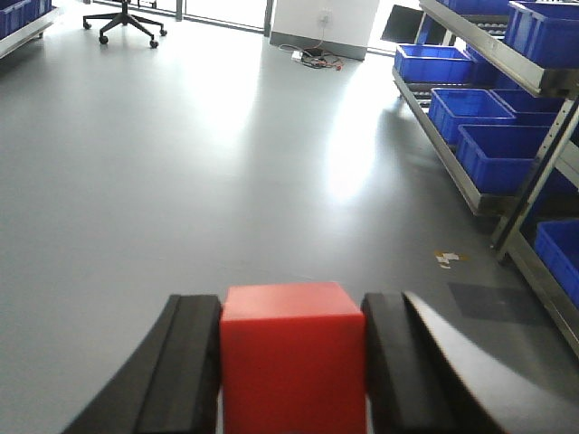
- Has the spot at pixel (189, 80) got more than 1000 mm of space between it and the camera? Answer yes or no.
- Yes.
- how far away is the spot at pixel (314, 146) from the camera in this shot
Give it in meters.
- It's roughly 2.513 m from the lens.
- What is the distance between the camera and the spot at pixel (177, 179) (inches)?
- The spot at pixel (177, 179) sits about 78.5 in away.
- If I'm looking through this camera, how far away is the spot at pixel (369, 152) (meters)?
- I'd say 2.569 m.
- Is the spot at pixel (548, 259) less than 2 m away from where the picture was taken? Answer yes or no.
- Yes.
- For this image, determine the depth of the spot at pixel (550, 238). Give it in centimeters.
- The camera is 155.6 cm from the spot at pixel (550, 238).
